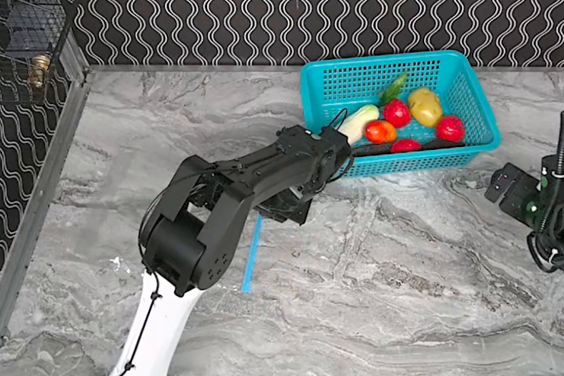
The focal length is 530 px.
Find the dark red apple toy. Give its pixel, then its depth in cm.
(398, 114), 108.3 cm
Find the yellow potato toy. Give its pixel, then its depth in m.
(424, 106), 1.103 m
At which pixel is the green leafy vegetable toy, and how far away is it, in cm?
(391, 93), 111.6 cm
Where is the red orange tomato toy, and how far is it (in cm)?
(378, 131), 104.9 cm
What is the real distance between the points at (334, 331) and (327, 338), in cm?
1.6
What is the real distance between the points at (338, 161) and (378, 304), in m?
0.251
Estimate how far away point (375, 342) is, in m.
0.854
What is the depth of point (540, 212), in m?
0.732
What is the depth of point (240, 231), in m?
0.600
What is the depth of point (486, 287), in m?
0.910
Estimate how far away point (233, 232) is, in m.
0.585
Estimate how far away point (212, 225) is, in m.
0.577
